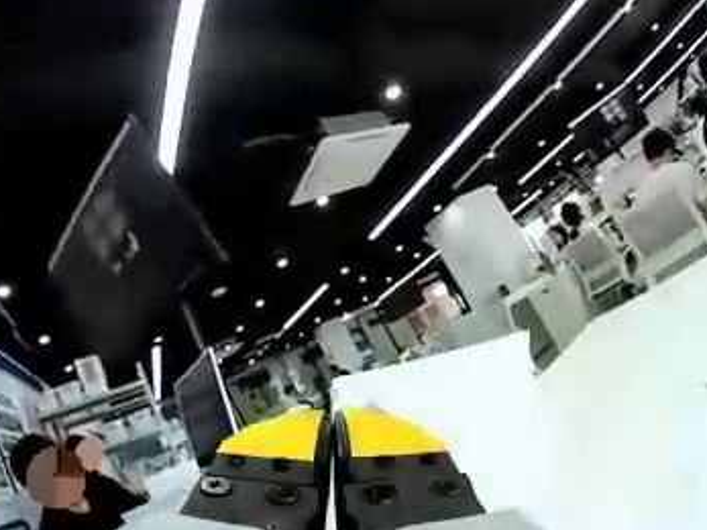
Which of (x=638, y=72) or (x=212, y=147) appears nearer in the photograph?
(x=212, y=147)

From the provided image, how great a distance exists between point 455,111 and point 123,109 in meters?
3.26

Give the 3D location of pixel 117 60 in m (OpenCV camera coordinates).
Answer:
(-1.326, -1.123, 1.937)

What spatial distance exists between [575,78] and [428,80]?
2859 mm

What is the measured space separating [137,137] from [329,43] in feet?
7.53

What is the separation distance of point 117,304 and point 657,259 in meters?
2.42

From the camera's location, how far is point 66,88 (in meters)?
1.89

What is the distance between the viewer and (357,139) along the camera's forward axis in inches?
131.74

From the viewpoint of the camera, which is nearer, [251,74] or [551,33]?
[251,74]

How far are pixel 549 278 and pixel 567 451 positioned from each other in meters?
3.31

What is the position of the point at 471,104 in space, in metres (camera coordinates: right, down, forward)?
(1.292, -1.691, 4.262)

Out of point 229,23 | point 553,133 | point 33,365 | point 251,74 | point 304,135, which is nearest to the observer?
point 229,23

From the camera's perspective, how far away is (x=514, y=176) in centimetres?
606.4

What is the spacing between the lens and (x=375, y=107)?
355.8 cm

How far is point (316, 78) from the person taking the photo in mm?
2896

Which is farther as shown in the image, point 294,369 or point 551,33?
point 294,369

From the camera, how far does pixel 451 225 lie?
6.44 metres

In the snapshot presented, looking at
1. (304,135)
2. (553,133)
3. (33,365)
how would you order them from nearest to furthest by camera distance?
(304,135) → (33,365) → (553,133)

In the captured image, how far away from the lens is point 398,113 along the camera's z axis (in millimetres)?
3781

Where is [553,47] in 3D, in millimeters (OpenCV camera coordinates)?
(2348, -2419, 4089)

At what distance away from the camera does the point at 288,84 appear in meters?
2.83

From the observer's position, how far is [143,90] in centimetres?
223.1

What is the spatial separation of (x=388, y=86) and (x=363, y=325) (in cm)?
296.6
